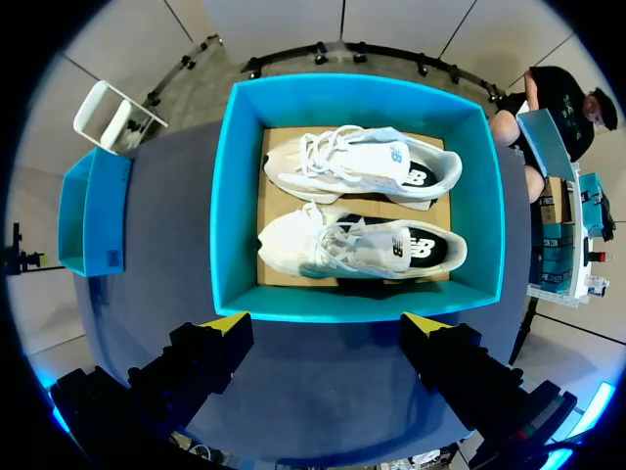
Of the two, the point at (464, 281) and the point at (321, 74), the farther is the point at (464, 281).
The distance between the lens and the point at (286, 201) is 34 cm.
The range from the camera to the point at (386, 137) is 24 cm.
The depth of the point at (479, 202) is 25 cm.
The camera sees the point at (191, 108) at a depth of 112 cm.
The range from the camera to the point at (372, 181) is 23 cm.
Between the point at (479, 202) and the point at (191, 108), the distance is 186 cm.
